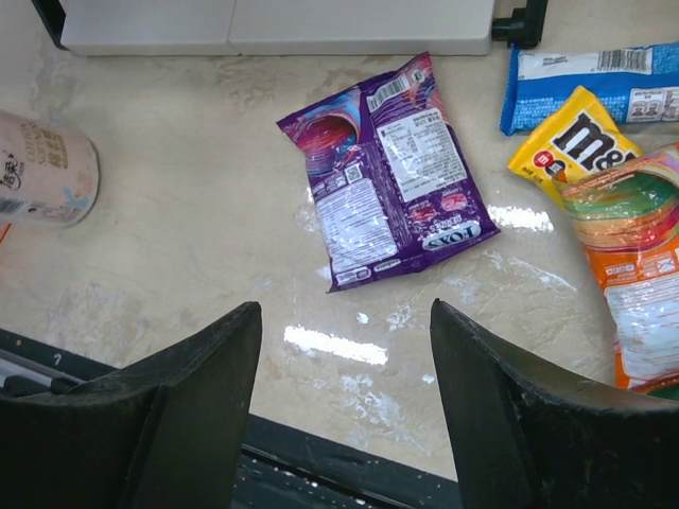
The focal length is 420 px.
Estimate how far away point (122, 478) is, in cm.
6.3
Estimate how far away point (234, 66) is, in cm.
40.4
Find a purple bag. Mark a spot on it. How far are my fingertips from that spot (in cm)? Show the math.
Where the fingertips would meet: at (344, 311), depth ≈ 14.9 cm
Purple bag: at (399, 206), depth ≈ 31.3 cm
Ahead = object depth − fingertip depth = 31.3 − 14.9 = 16.4 cm
Right of the fingertips ≈ 4.0 cm
Down from the fingertips ≈ -5.9 cm
Straight-line distance = √(ahead² + right² + down²) = √(16.4² + 4.0² + (-5.9)²) = 17.9 cm
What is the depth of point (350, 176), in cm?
32.4
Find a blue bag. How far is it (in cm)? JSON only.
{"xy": [634, 80], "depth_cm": 25.8}
